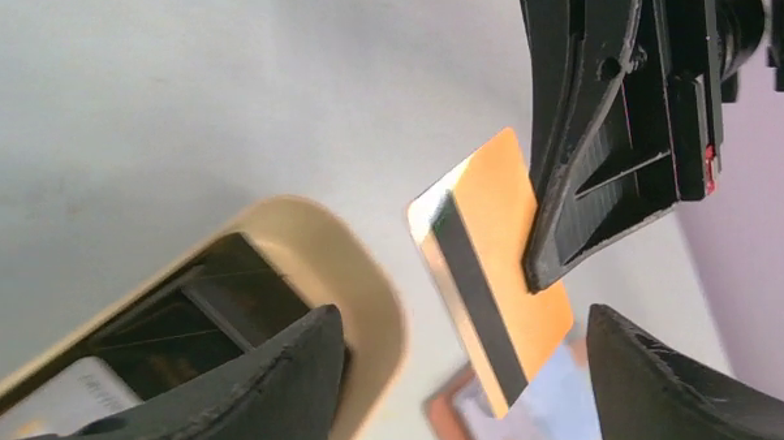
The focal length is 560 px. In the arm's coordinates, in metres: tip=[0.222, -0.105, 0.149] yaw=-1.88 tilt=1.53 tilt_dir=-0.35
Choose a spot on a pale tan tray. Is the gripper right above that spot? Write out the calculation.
Pale tan tray: pixel (298, 236)
Going straight down, the gripper lands at: (208, 432)
Offset right in the picture ≈ 0.007 m
Offset up in the picture ≈ 0.092 m
Picture right, in the arm's axes = (cos(yaw), sin(yaw)) = (cos(-1.88), sin(-1.88)) = (-0.304, -0.953)
Picture up, in the arm's axes = (-sin(yaw), cos(yaw)) = (0.953, -0.304)
Move = offset right · picture right + offset up · picture up = 0.007 · (-0.304, -0.953) + 0.092 · (0.953, -0.304) = (0.086, -0.035) m
Goal = tip + move = (0.222, -0.105) + (0.086, -0.035) = (0.308, -0.140) m
Length of the move = √(0.086² + (-0.035)²) = 0.093 m
Lined up (within 0.02 m)? 0.093 ≥ 0.02, so no
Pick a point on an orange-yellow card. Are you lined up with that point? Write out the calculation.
Orange-yellow card: pixel (472, 216)
Going straight down, the gripper lands at: (208, 432)
Offset right in the picture ≈ -0.001 m
Offset up in the picture ≈ 0.031 m
Picture right, in the arm's axes = (cos(yaw), sin(yaw)) = (cos(-1.88), sin(-1.88)) = (-0.304, -0.953)
Picture up, in the arm's axes = (-sin(yaw), cos(yaw)) = (0.953, -0.304)
Move = offset right · picture right + offset up · picture up = -0.001 · (-0.304, -0.953) + 0.031 · (0.953, -0.304) = (0.030, -0.008) m
Goal = tip + move = (0.222, -0.105) + (0.030, -0.008) = (0.252, -0.113) m
Length of the move = √(0.030² + (-0.008)²) = 0.031 m
Lined up (within 0.02 m)? 0.031 ≥ 0.02, so no
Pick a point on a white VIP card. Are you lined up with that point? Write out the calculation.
White VIP card: pixel (85, 395)
Going straight down, the gripper lands at: (208, 432)
Offset right in the picture ≈ -0.054 m
Offset up in the picture ≈ -0.007 m, after correcting for the viewing angle (in raw pixels, the point is above the landing spot)
Picture right, in the arm's axes = (cos(yaw), sin(yaw)) = (cos(-1.88), sin(-1.88)) = (-0.304, -0.953)
Picture up, in the arm's axes = (-sin(yaw), cos(yaw)) = (0.953, -0.304)
Move = offset right · picture right + offset up · picture up = -0.054 · (-0.304, -0.953) + (-0.007) · (0.953, -0.304) = (0.010, 0.054) m
Goal = tip + move = (0.222, -0.105) + (0.010, 0.054) = (0.232, -0.051) m
Length of the move = √(0.010² + 0.054²) = 0.055 m
Lined up (within 0.02 m)? 0.055 ≥ 0.02, so no
